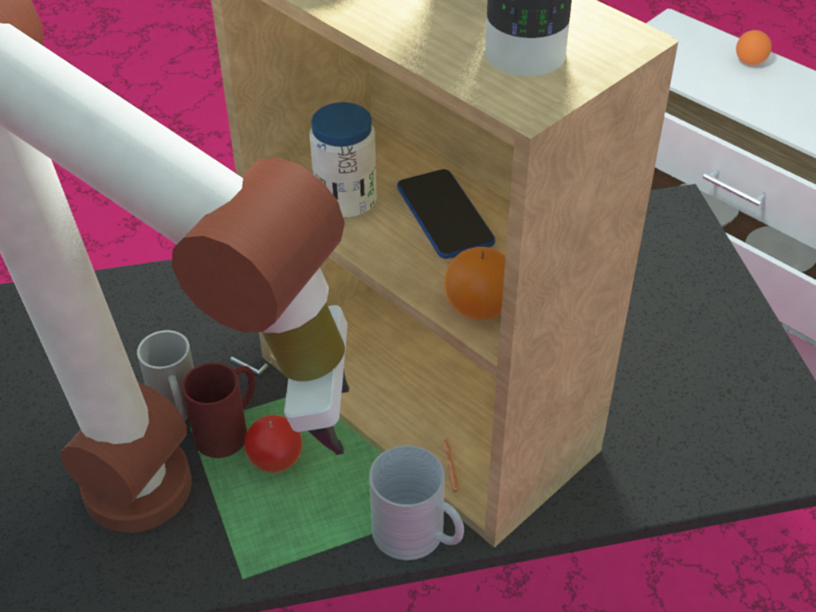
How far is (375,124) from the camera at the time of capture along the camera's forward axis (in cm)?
150.4

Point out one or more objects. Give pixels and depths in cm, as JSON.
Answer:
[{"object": "jar", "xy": [345, 155], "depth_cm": 130.0}, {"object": "phone", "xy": [445, 213], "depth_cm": 136.6}]

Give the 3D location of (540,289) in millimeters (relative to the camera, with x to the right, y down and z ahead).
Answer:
(133, -16, 1141)

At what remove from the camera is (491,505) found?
4.513 ft

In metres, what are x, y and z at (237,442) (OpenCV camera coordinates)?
(-0.227, 0.182, 1.522)

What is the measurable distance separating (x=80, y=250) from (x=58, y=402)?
0.457 metres

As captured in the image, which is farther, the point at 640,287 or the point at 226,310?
the point at 640,287

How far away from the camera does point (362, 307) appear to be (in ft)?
5.574

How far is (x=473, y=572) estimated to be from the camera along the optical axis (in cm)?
226.3

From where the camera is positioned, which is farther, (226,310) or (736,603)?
(736,603)

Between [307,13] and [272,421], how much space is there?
0.571m

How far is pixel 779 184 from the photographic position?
6.828 ft

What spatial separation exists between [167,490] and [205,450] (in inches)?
3.51

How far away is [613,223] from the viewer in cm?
118.5

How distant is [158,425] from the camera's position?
4.600 feet

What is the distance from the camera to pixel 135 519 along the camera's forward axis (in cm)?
142.3

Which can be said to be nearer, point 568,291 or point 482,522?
point 568,291

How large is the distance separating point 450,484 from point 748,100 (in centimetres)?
113.5
